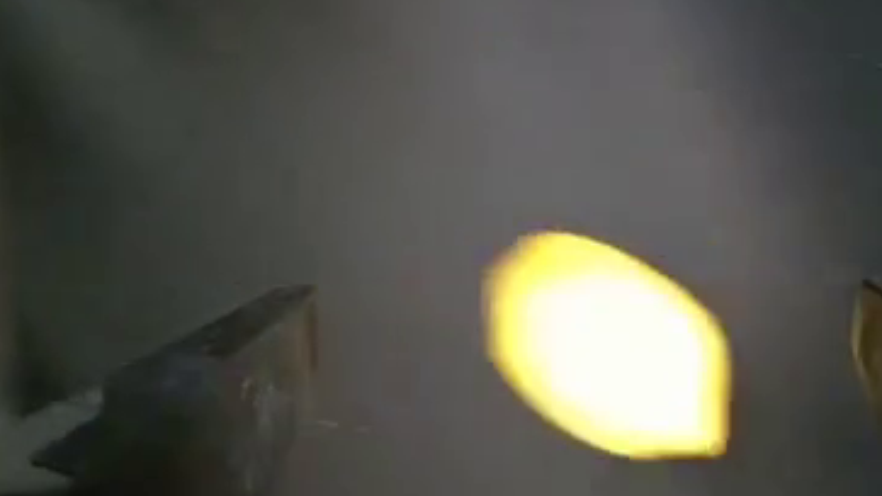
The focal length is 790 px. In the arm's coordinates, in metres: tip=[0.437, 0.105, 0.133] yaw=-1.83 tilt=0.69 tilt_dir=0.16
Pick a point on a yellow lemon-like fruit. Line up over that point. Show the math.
Yellow lemon-like fruit: at (606, 344)
Where the gripper would land: (689, 349)
Error right in the picture ≈ -0.021 m
Error up in the picture ≈ 0.003 m
Picture right, in the arm's axes = (cos(yaw), sin(yaw)) = (cos(-1.83), sin(-1.83)) = (-0.256, -0.967)
Picture up, in the arm's axes = (-sin(yaw), cos(yaw)) = (0.967, -0.256)
Move = error right × picture right + error up × picture up = -0.021 × (-0.256, -0.967) + 0.003 × (0.967, -0.256) = (0.008, 0.020) m
Goal = tip + move = (0.437, 0.105) + (0.008, 0.020) = (0.445, 0.125) m
Distance to move = √(0.008² + 0.020²) = 0.022 m
Lined up before the move (within 0.02 m)? 0.022 ≥ 0.02, so no
